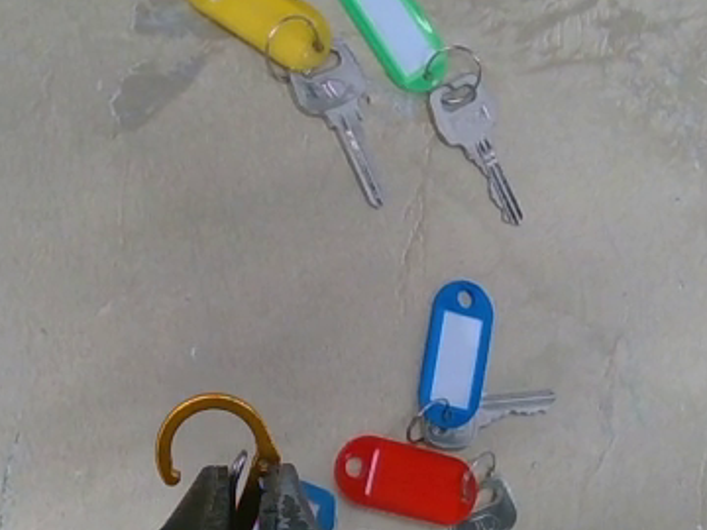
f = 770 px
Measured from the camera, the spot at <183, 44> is 22.9 centimeters away.
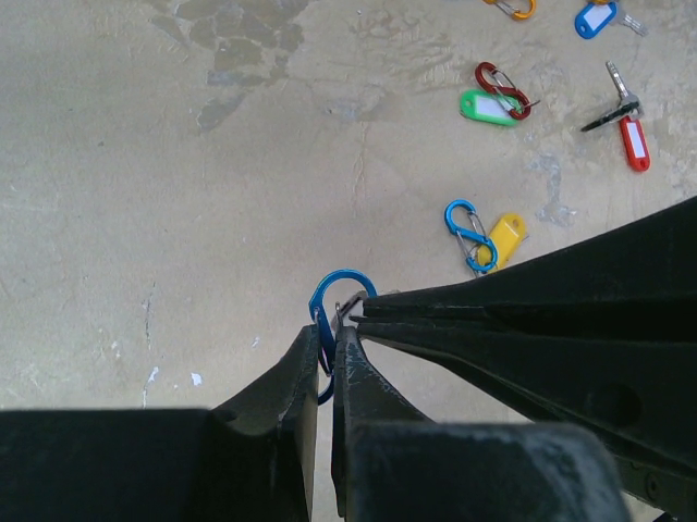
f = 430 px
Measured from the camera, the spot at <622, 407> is 7.4 centimeters away.
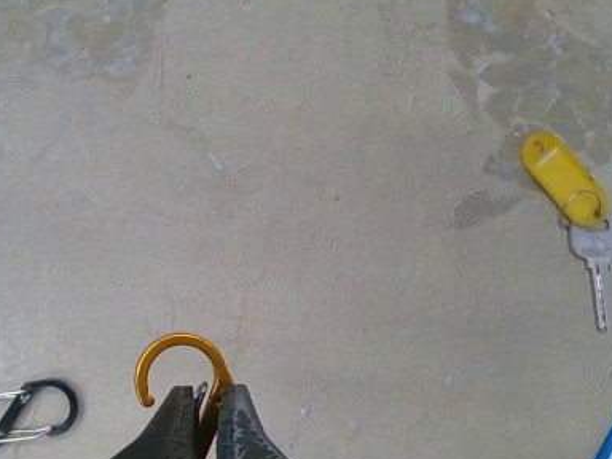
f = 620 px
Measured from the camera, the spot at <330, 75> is 28.0 centimeters away.
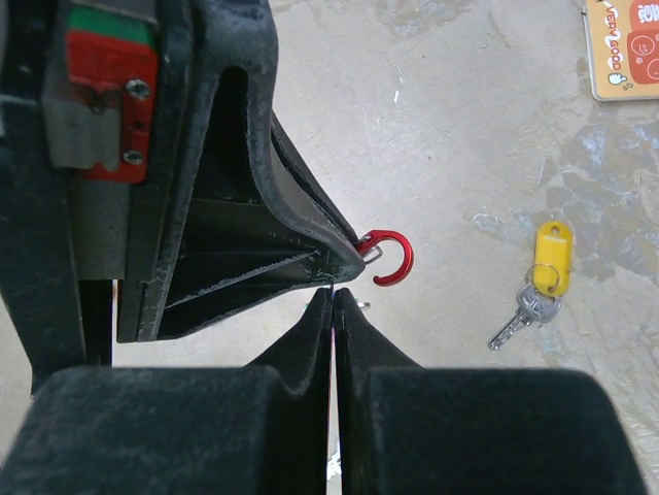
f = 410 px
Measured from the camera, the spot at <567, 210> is 26.4 centimeters away.
